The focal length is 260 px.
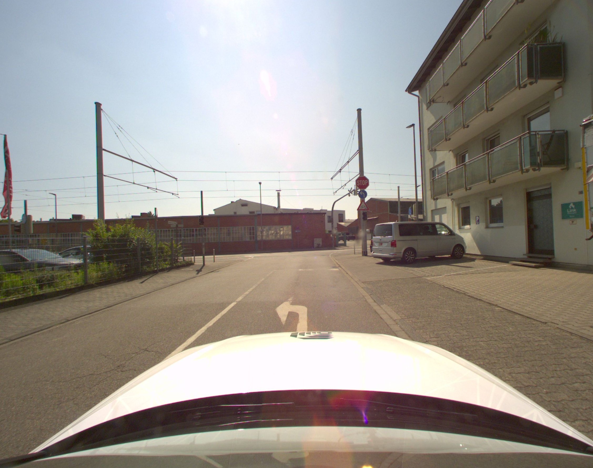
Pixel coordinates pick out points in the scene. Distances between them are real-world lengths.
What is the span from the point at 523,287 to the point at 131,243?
44.1 feet

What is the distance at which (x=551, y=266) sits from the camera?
27.0 feet

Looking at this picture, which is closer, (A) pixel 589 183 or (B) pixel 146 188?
(A) pixel 589 183

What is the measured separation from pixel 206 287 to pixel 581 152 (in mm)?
10020

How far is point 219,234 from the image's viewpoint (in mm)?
36039

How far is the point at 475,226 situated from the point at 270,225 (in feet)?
89.1

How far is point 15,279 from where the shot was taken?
7.73 m

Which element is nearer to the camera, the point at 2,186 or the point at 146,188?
the point at 2,186

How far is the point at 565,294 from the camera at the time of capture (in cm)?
495

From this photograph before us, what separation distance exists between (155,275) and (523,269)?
46.1 feet

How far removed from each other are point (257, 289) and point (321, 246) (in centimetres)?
3005

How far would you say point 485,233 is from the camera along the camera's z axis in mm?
11614

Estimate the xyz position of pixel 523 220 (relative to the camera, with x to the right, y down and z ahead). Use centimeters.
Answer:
(875, -50, 945)

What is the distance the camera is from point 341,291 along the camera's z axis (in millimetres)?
7039

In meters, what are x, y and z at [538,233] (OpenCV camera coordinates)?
(8.94, -0.02, 9.02)

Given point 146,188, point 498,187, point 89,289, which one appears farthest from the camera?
point 146,188

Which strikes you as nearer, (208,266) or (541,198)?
(541,198)

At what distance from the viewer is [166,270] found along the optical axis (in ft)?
41.1

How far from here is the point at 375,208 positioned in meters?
51.9

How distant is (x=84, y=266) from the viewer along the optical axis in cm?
976

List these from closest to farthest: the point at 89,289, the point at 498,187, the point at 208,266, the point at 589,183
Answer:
1. the point at 589,183
2. the point at 89,289
3. the point at 498,187
4. the point at 208,266

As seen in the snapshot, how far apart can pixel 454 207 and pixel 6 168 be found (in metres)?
25.5

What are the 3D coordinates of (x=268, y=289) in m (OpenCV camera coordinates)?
(-0.80, 1.59, 7.48)
